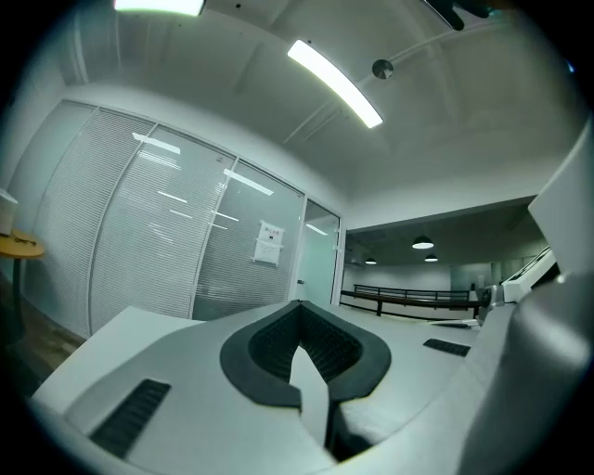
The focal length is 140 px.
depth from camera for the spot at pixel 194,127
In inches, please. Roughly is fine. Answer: Maybe 49 inches.
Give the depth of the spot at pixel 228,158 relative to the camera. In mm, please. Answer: About 1514 millimetres from the camera.
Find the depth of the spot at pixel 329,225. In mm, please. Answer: Its depth is about 2718 millimetres.
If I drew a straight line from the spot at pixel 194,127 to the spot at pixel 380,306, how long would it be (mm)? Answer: Close to 3799 millimetres.
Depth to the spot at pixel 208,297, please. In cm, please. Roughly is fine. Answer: Its depth is about 125 centimetres.
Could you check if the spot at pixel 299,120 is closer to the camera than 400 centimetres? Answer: Yes
